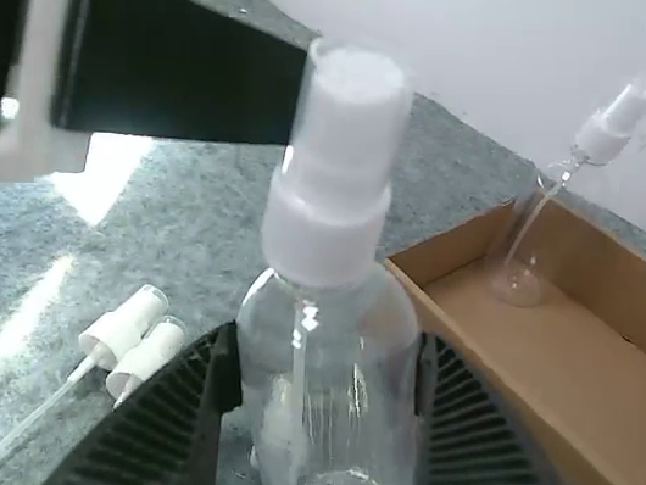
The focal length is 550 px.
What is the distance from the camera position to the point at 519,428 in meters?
0.094

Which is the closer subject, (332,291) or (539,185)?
(332,291)

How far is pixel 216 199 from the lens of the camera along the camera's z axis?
343 millimetres

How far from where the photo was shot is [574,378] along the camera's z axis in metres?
0.321

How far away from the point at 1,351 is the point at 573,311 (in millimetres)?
326

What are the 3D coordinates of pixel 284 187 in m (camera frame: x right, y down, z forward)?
(-0.007, -0.011, 0.106)

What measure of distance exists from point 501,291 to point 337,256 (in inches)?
10.62

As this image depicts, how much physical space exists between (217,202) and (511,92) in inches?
12.46

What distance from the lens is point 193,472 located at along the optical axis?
0.290 ft

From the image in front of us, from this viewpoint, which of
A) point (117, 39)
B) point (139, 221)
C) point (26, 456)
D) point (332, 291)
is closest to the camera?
point (117, 39)

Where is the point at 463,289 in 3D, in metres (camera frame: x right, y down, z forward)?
(0.092, 0.031, 0.360)

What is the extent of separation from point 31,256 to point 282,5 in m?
0.515

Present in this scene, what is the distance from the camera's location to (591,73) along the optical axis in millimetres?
457

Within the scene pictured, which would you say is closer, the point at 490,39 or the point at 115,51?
the point at 115,51

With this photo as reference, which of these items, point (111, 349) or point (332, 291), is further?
point (111, 349)

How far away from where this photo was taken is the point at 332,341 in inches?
4.64

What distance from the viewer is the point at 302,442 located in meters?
0.130

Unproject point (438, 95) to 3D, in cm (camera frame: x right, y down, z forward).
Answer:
(11.9, -15.2, 56.7)

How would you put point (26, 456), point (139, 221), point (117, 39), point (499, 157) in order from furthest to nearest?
point (499, 157), point (139, 221), point (26, 456), point (117, 39)

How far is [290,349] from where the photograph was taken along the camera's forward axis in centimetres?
11.9

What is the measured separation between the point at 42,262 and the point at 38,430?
0.092 m

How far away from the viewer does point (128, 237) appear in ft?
1.000

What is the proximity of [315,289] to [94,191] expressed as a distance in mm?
252
